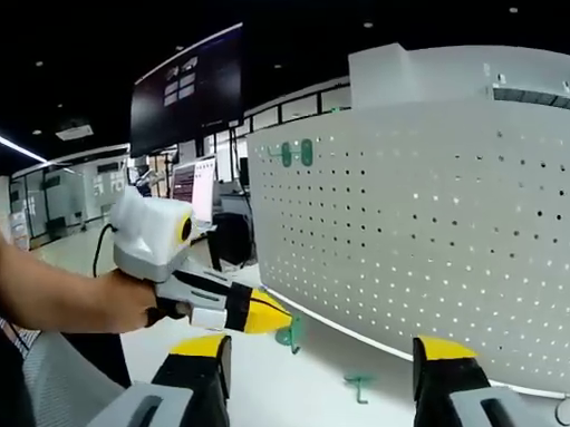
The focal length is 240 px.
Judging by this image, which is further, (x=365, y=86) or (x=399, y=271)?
(x=365, y=86)

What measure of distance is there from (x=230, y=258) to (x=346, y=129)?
2768mm

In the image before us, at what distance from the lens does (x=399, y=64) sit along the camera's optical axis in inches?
85.81

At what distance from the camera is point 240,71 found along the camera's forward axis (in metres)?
0.569

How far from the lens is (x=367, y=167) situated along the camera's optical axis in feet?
0.967

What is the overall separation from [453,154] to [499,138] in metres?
0.059

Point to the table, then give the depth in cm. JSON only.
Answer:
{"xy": [303, 423], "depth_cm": 20.6}

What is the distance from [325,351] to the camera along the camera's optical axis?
0.337 meters

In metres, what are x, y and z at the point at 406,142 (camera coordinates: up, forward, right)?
(0.088, 0.245, 0.141)

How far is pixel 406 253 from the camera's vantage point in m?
0.270

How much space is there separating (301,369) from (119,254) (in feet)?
0.971

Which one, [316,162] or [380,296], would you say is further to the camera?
[316,162]

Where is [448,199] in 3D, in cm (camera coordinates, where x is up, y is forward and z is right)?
(1.9, 21.7, 18.0)

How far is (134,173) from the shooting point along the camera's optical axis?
469.3 cm

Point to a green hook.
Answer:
(293, 336)

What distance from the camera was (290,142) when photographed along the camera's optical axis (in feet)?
1.313

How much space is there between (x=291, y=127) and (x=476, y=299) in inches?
15.05

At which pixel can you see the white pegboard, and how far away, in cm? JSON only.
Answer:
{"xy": [448, 222], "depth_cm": 22.0}

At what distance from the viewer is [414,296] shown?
267 mm

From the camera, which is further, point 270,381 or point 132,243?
point 270,381
